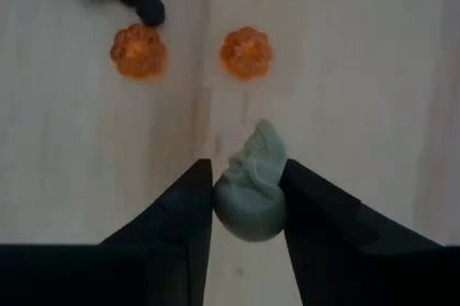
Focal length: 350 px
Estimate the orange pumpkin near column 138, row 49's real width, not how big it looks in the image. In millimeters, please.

22 mm

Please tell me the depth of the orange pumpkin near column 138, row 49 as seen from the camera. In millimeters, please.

148 mm

